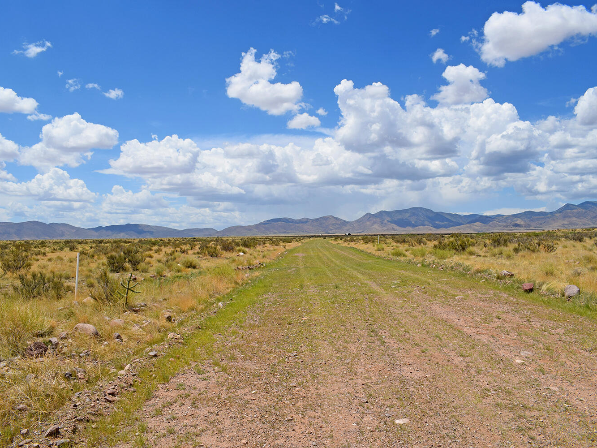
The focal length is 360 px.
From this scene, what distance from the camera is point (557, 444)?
4337 mm

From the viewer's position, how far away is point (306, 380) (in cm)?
643

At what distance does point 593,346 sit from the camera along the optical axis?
7864 mm

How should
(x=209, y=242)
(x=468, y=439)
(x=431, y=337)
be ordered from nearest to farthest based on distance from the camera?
(x=468, y=439)
(x=431, y=337)
(x=209, y=242)

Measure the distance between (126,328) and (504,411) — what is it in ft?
29.8

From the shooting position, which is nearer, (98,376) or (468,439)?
(468,439)

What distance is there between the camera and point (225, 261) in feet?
102

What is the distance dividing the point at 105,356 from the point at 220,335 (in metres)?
2.79

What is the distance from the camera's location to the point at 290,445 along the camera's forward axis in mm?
4453

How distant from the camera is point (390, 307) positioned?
12.1m

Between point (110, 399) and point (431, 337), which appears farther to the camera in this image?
point (431, 337)

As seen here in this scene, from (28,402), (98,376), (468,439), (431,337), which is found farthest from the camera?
(431,337)

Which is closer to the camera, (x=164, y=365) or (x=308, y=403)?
(x=308, y=403)

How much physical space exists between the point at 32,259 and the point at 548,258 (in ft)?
135

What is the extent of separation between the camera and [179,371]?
7188mm

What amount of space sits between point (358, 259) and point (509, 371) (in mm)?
27226

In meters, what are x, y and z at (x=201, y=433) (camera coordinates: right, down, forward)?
(-1.31, 2.83, 4.81)

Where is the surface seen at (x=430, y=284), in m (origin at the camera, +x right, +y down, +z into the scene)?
(6.00, 2.79, 16.50)

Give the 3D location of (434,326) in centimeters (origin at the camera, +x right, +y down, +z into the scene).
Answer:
(359, 272, 955)

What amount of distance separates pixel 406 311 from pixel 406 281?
6.66 metres

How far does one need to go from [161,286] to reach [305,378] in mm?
13542

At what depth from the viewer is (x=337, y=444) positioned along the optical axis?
14.5ft

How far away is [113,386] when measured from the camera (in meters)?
6.25
